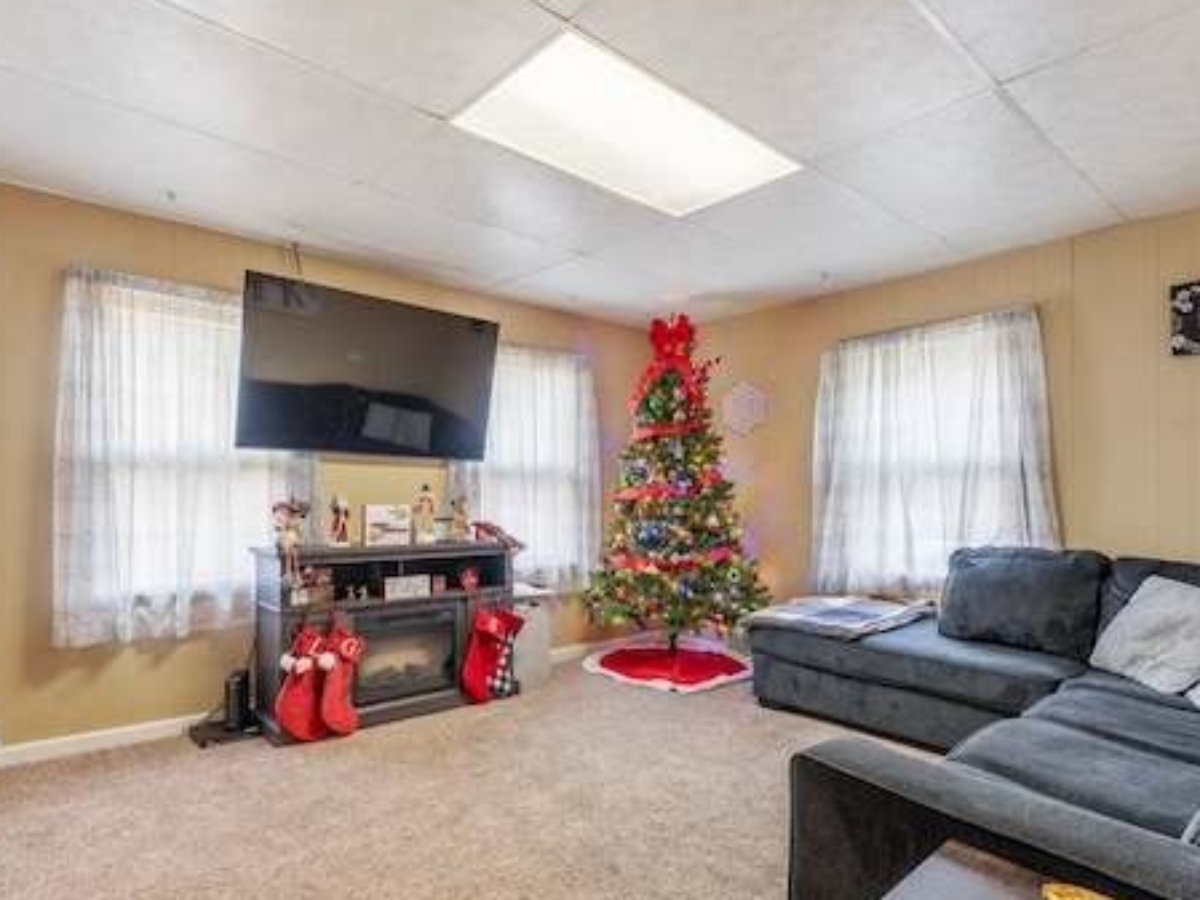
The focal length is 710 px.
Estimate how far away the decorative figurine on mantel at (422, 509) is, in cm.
405.9
